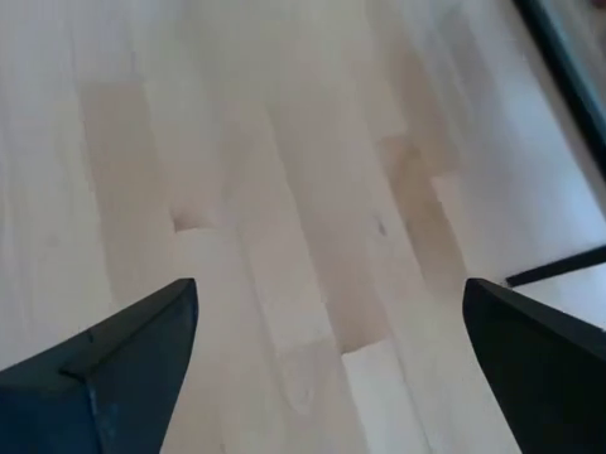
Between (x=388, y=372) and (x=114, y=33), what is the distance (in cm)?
34.2

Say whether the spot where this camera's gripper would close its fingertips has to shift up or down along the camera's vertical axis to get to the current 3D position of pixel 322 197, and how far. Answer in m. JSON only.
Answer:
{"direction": "up", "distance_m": 0.043}

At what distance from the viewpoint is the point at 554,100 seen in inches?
19.24

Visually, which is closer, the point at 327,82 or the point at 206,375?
the point at 206,375

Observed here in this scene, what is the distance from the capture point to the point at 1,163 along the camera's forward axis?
26.8 centimetres

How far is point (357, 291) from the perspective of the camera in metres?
0.321

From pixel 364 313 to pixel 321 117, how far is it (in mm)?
174

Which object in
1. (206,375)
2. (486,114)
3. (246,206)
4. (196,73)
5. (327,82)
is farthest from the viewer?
(486,114)

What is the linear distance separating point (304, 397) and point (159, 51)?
29.3 cm

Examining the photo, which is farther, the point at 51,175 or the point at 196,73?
the point at 196,73

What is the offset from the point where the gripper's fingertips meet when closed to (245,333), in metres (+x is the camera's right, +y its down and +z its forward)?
(-0.049, 0.055, 0.174)

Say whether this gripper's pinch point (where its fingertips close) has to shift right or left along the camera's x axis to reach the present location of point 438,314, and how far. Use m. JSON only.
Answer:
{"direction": "right", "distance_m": 0.102}

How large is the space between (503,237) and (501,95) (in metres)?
0.176

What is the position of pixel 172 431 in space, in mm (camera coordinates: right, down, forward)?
(-80, 126, 250)

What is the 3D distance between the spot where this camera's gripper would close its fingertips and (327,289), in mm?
206

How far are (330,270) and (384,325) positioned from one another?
0.060 meters

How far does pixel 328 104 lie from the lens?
0.373 m

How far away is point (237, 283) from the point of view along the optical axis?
293mm

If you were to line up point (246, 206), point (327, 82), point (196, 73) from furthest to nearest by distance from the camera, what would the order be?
1. point (327, 82)
2. point (196, 73)
3. point (246, 206)

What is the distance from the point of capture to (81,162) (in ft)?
0.935

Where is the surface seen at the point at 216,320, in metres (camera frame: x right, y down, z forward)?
(-0.059, 0.064, 0.280)

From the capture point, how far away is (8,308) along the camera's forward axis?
243 mm

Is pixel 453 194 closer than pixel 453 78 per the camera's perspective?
Yes

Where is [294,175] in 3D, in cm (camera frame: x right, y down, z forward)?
(-0.7, -4.2, 33.7)

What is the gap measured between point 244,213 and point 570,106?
0.432 meters

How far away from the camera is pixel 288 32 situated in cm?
38.7

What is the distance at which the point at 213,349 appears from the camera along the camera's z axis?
0.273 m
